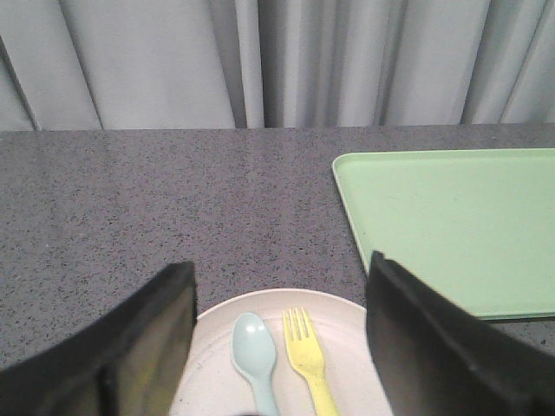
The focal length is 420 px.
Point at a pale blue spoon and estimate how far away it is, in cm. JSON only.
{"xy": [256, 351], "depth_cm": 31.9}
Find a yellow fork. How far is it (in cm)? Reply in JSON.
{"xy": [305, 357], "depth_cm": 31.9}
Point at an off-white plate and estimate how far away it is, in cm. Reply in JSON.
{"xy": [347, 368], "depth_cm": 31.8}
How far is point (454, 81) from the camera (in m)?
0.628
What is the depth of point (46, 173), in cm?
52.8
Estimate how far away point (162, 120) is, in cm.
62.7
